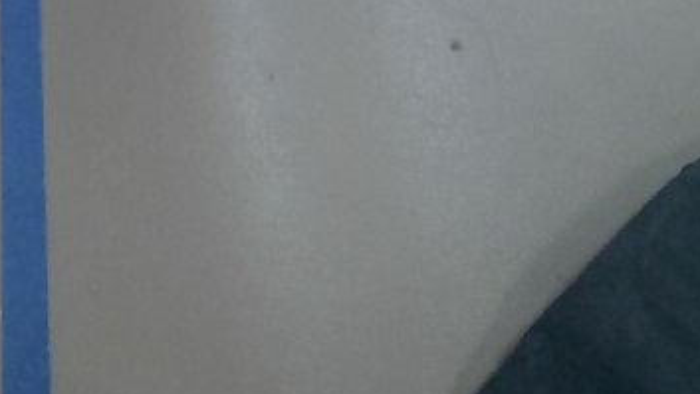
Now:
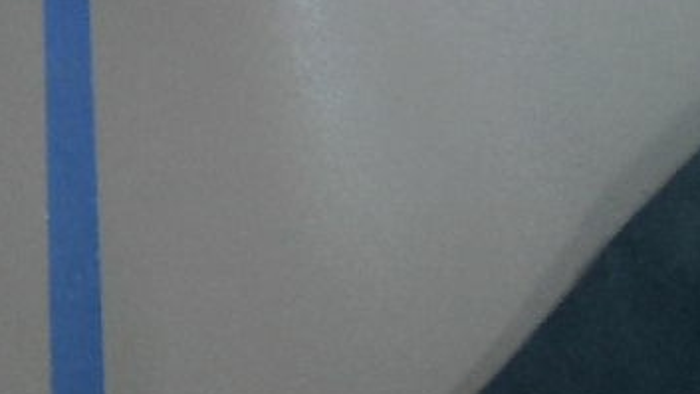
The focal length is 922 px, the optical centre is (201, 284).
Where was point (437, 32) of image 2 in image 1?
[368, 129]
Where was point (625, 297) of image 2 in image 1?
[542, 378]
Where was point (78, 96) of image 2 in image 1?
[31, 197]
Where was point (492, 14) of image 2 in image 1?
[421, 111]
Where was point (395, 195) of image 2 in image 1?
[328, 284]
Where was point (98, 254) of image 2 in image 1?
[48, 347]
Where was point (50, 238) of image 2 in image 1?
[3, 332]
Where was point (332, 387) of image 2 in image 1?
out of view
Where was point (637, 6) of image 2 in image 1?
[557, 101]
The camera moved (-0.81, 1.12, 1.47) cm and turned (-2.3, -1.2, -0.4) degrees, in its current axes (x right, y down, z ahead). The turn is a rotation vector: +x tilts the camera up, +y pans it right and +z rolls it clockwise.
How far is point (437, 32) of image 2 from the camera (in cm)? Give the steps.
Same point in image 1: (368, 129)
Lens distortion: small
With the camera's turn undone = (368, 129) rotated by (2.3, 1.2, 0.4) degrees = (391, 91)
Disparity in y = 91 - 32 = 59 px
Pixels from centre = 91 - 284 = -193 px
Depth = (focal length · move down - pixels from centre · move ahead) / disparity = (922 · 1.12 - (-193) · 1.47) / 59 = (1032.64 - (-283.71)) / 59 = 1316.35 / 59 = 22.3 cm
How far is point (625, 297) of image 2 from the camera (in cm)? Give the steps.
Same point in image 1: (542, 378)
Lens distortion: small
With the camera's turn undone = (542, 378) rotated by (2.3, 1.2, 0.4) degrees = (562, 344)
Disparity in x = 562 - 625 = -63 px
Pixels from centre = 562 - 201 = 361 px
Depth = (focal length · move right - pixels from centre · move ahead) / disparity = (922 · (-0.81) - 361 · 1.47) / (-63) = (-746.82 - 530.67) / (-63) = -1277.49 / (-63) = 20.3 cm
